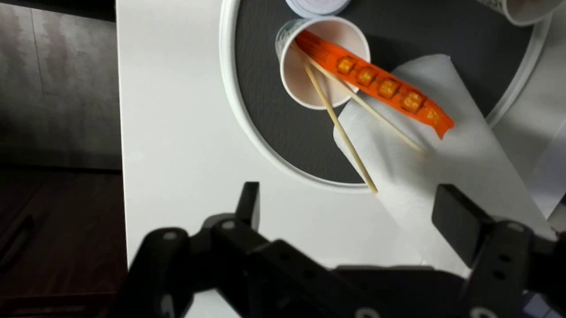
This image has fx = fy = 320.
<question>What's the distance to point (174, 60) from the camera position? Use centimetres. No need to be exact. Digits only.</question>
<answer>41</answer>
<question>What distance separates point (75, 199) from the camera? Use centimetres. No need to be exact. Digits only.</question>
<answer>125</answer>
<question>what depth is point (118, 47) at
Use centimetres. No need to be exact. Digits only.</question>
<answer>39</answer>
